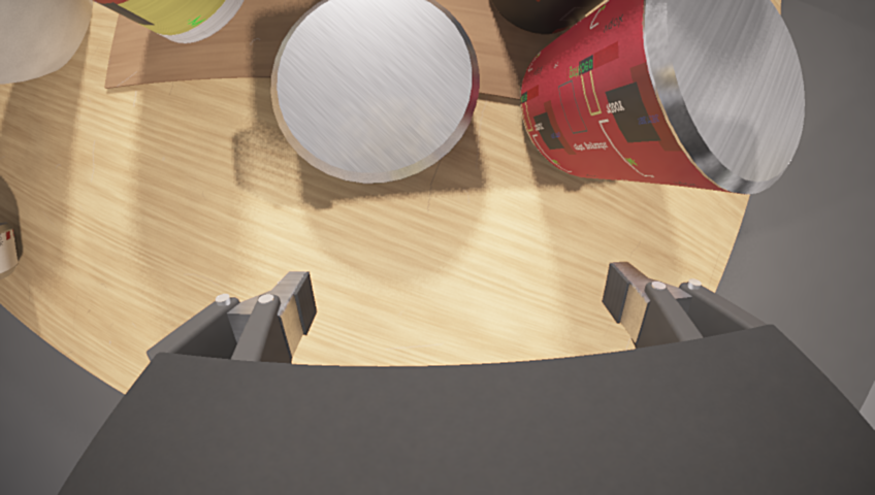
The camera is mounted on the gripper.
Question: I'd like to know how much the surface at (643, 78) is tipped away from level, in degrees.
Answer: 90 deg.

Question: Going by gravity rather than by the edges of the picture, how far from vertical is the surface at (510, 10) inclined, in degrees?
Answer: 0 deg.

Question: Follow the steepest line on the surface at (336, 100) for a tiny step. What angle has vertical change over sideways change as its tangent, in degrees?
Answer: 0 deg.

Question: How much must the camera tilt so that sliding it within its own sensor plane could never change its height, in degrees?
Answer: 13 deg.

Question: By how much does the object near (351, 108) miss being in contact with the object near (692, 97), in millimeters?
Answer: 26 millimeters.

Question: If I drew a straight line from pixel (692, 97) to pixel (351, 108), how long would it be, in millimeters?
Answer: 115 millimeters.

